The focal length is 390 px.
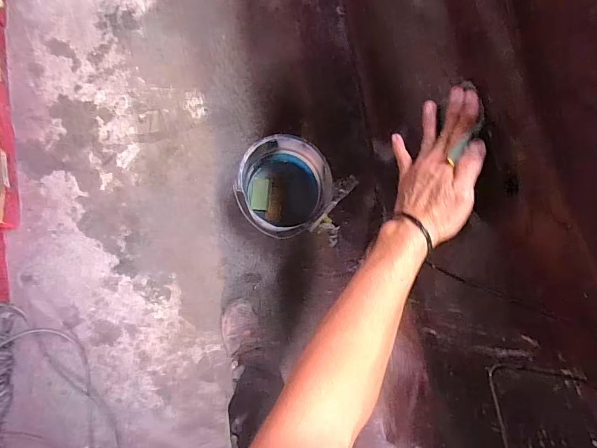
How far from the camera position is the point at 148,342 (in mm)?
1135

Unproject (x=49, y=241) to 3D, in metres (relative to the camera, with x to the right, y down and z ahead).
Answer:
(-0.696, 0.050, 1.084)

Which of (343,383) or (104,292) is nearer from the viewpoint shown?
(343,383)

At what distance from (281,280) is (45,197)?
2.365ft

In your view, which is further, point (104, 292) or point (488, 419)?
point (104, 292)

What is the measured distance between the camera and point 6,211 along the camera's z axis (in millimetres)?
1010

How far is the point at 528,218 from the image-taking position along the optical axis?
48.1 centimetres

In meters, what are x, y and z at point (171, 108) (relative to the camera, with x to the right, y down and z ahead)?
(-0.390, -0.355, 1.193)

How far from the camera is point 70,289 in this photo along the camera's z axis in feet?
3.61

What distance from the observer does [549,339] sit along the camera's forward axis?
0.38 meters

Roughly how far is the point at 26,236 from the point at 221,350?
631 millimetres

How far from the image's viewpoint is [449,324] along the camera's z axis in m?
0.53

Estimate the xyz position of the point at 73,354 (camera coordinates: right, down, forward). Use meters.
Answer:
(-0.633, 0.367, 1.088)

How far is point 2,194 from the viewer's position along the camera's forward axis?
993 millimetres

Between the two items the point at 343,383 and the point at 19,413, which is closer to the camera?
the point at 343,383

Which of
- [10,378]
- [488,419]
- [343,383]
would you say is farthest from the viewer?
[10,378]

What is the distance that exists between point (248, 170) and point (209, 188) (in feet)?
0.71

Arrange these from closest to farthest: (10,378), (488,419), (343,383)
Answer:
1. (343,383)
2. (488,419)
3. (10,378)

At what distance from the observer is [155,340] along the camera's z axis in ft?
3.73

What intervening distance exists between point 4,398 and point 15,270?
32.7cm

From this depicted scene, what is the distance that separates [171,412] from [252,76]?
1061mm

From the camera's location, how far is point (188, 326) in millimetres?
1162

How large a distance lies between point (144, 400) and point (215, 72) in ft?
3.31
